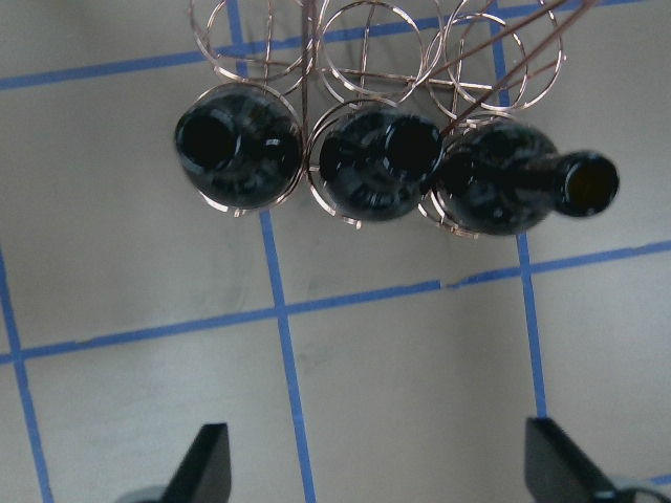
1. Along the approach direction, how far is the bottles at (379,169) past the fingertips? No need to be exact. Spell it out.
three inches
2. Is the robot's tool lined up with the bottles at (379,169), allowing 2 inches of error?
no
